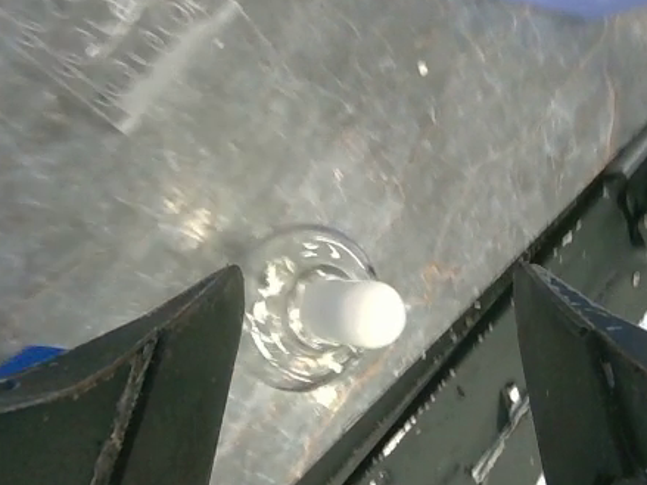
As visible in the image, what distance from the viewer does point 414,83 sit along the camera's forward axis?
36.4cm

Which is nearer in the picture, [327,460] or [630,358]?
[630,358]

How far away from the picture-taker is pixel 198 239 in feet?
0.975

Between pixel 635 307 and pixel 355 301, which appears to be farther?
pixel 635 307

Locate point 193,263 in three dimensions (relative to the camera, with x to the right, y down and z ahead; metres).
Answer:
(-0.064, 0.010, 0.296)

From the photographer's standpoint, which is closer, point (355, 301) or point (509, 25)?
point (355, 301)

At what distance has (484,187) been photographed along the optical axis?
15.44 inches

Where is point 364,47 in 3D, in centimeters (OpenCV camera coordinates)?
(2.5, -11.9, 34.6)

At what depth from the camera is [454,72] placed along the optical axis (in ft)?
1.250

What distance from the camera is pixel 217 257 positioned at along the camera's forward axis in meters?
0.302

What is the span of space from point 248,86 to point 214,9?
43 mm

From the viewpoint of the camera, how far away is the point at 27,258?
262 millimetres

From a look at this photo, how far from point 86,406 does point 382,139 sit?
0.972 ft

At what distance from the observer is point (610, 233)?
0.456 meters

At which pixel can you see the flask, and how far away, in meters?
(317, 314), 0.245 meters

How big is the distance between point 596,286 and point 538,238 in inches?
2.82

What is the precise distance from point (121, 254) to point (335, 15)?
0.181 m

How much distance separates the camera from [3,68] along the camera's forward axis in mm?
257
